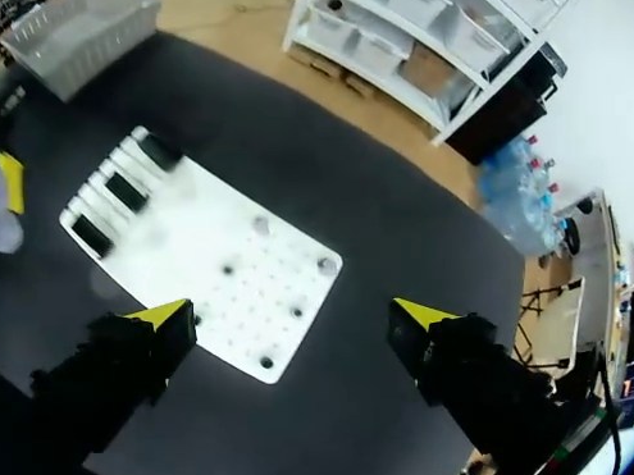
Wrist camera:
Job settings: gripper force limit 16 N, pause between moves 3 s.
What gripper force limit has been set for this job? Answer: The gripper force limit is set to 16 N.
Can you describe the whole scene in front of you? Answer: I see a dark table with a white, rounded-corner panel on it that has small holes and black rectangular parts along one end, and a pale plastic basket sits near the table's far left edge. Beyond the table are white shelves holding bins, and a group of large clear bluish water bottles stands on the floor by a white wall. My two black and yellow gripper fingers show at the bottom of the view.
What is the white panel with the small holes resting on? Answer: It is resting on a dark tabletop.
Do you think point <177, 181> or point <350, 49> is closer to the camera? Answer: point <177, 181>
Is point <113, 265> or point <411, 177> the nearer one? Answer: point <113, 265>
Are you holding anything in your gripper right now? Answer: No, my jaws are open and there is nothing held between them.
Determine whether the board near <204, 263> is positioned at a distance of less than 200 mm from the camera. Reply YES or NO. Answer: NO
